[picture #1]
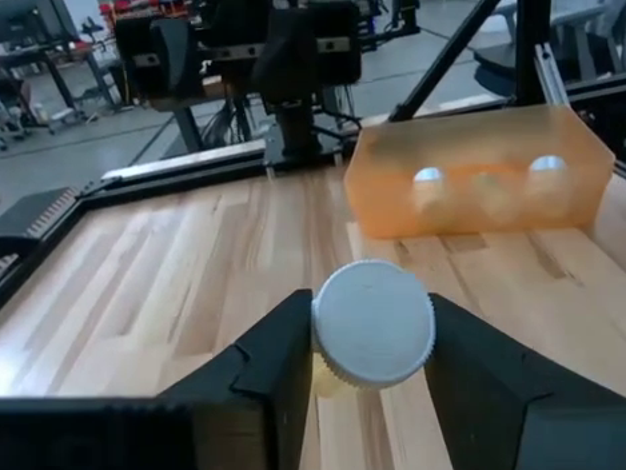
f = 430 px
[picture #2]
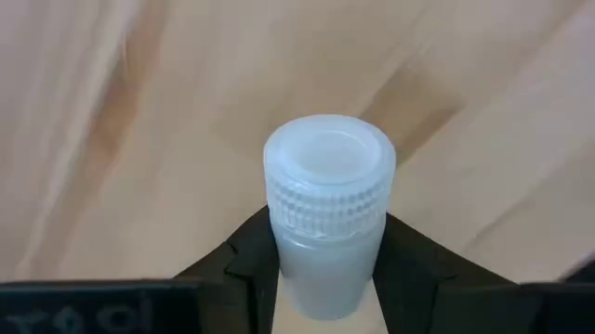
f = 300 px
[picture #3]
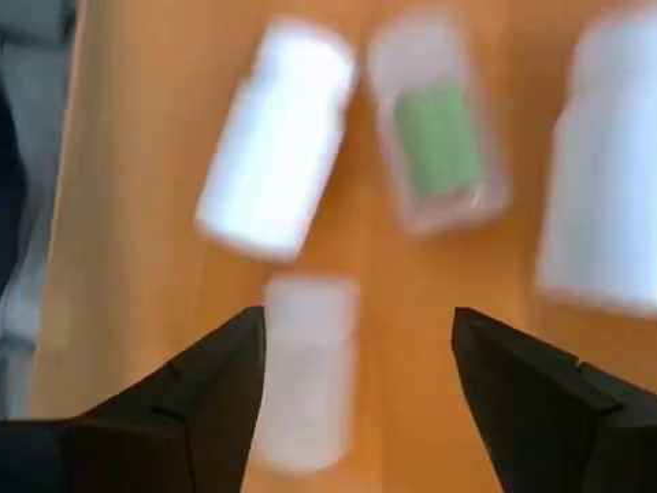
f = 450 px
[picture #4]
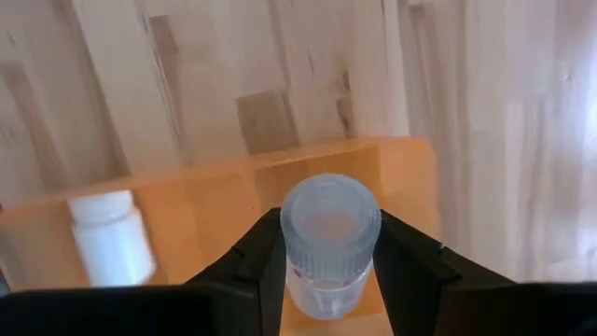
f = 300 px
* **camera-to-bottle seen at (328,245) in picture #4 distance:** 0.088 m
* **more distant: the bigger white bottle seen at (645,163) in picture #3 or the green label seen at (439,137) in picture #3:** the green label
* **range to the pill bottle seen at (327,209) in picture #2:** 0.069 m
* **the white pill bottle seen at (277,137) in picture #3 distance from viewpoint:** 0.140 m
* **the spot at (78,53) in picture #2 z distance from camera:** 0.117 m
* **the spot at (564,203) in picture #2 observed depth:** 0.136 m
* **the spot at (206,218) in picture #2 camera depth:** 0.145 m
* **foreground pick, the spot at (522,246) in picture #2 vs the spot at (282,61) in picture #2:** the spot at (282,61) in picture #2
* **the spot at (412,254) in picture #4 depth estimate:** 0.070 m
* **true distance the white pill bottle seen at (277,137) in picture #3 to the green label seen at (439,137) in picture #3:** 0.050 m
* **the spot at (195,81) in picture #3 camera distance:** 0.196 m
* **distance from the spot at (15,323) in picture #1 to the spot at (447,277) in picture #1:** 0.456 m
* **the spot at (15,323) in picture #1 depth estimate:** 0.476 m
